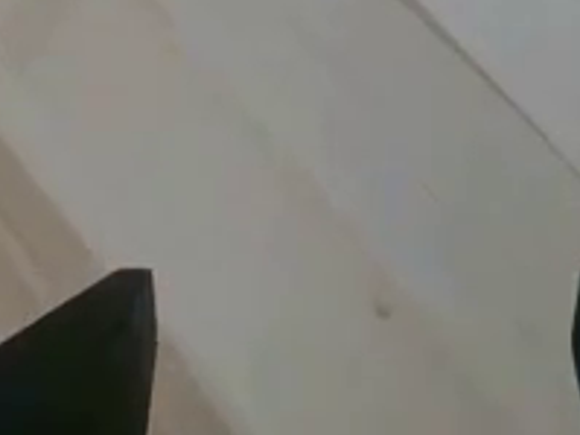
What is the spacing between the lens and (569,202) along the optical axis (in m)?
0.192

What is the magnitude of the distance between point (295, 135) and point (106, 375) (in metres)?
0.129

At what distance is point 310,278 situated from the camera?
20.9 centimetres

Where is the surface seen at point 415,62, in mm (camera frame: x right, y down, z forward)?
(27, -33, 200)

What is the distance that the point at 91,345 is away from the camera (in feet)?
0.277

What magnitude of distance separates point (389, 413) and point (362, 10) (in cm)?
8.7

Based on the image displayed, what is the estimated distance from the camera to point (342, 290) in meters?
0.207

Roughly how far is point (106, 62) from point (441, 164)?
0.272 feet

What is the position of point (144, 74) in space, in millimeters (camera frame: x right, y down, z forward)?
(-34, -34, 219)

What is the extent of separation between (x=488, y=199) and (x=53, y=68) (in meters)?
0.108

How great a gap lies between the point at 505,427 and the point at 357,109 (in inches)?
2.88

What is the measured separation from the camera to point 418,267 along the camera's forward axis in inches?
7.95

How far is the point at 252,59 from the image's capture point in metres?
0.211

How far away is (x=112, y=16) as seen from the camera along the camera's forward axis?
8.71 inches

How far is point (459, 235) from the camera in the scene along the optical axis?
7.83 inches

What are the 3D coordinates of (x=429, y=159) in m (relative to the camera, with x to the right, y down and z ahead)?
(0.030, -0.013, 0.200)

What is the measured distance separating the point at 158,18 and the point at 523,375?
0.370 ft

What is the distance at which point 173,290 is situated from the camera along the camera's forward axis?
220 mm
